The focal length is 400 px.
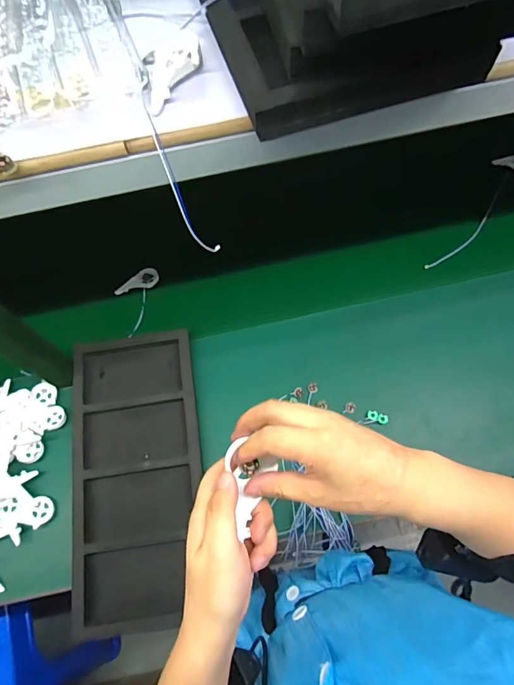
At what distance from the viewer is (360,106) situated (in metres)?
0.369

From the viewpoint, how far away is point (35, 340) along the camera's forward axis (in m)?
0.620

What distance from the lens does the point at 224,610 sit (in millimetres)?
272

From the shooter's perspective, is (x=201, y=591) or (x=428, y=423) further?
(x=428, y=423)

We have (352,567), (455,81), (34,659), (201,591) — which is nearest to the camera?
(201,591)

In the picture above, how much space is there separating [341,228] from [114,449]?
2.489ft

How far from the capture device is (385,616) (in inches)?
14.10

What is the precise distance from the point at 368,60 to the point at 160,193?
585 millimetres

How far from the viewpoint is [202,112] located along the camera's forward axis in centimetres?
39.0

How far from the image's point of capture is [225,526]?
288 millimetres

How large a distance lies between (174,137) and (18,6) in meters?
0.197

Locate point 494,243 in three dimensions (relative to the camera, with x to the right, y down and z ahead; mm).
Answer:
(524, -218, 923)

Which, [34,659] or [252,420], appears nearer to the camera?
[252,420]

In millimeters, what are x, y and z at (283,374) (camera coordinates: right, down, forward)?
(54, 70, 859)

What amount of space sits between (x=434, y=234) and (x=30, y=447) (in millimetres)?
1015

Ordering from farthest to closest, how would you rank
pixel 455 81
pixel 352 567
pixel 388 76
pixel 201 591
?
pixel 352 567, pixel 455 81, pixel 388 76, pixel 201 591

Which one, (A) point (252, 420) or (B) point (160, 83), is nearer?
(A) point (252, 420)

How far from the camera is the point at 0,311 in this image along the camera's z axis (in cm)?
54.0

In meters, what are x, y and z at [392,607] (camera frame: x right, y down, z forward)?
(0.126, 0.248, 0.368)

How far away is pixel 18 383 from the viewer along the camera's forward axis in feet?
2.441

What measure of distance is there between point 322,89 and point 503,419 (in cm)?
63.1

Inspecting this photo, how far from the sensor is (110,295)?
2.706 ft

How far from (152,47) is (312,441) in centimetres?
41.6
